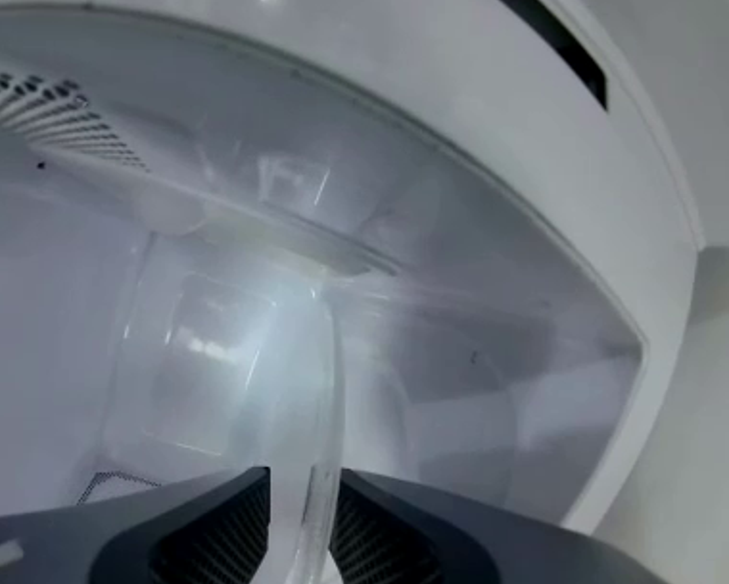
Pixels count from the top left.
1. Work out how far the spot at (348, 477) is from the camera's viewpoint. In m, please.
~0.084 meters
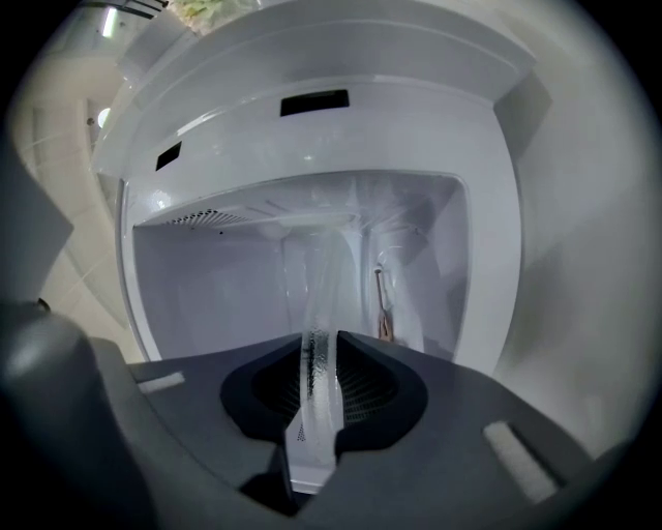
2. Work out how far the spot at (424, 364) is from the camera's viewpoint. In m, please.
~0.060 meters
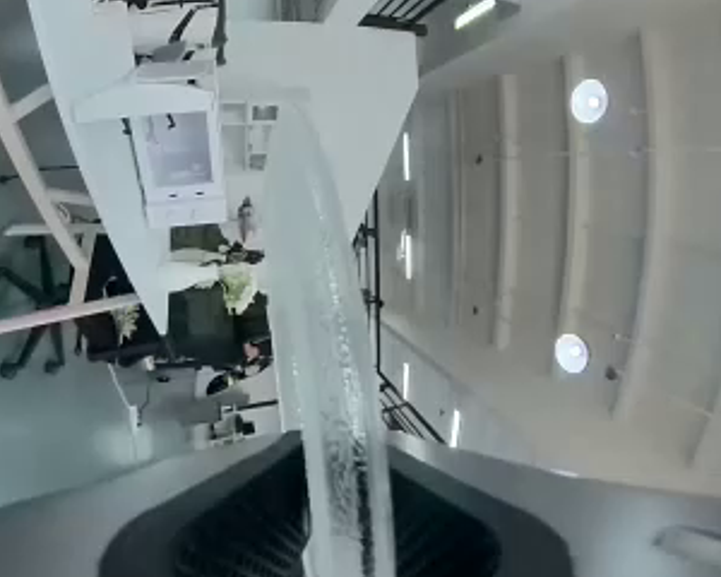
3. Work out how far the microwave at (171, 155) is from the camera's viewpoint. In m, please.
~0.926 meters
